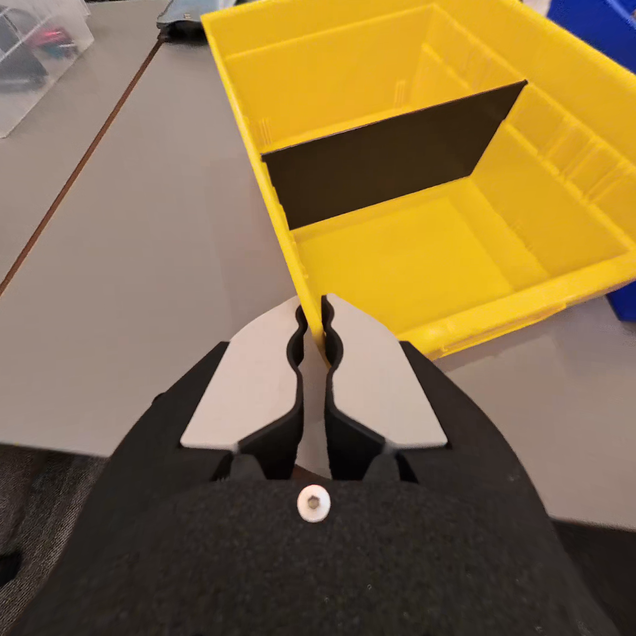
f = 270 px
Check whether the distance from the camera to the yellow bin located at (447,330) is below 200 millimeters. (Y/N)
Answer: Y
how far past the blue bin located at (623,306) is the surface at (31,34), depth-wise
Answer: by 191 millimeters
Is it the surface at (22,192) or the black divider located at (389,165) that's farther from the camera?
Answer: The surface at (22,192) is further.
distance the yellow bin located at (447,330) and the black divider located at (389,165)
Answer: roughly 145 millimeters
